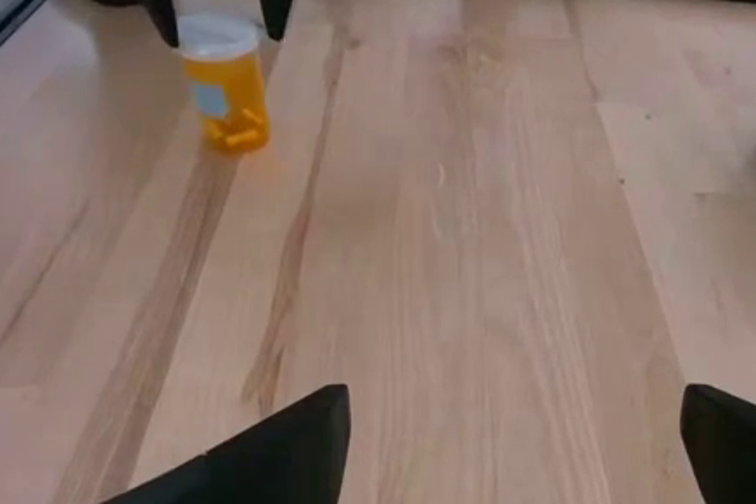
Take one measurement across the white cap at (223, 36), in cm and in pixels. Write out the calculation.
True span ≈ 4.0 cm
Endpoints: (179, 36), (256, 36)
Span in the image = 256 - 179 = 77 px
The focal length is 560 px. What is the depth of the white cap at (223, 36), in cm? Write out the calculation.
Distance = focal length * true span / span in the image = 560 * 4.0 / 77 = 29.1 cm
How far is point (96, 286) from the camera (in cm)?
26.4
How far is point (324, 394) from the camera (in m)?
0.10
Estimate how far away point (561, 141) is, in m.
0.38
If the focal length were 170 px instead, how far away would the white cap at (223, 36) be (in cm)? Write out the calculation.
Distance = focal length * true span / span in the image = 170 * 4.0 / 77 = 8.8 cm
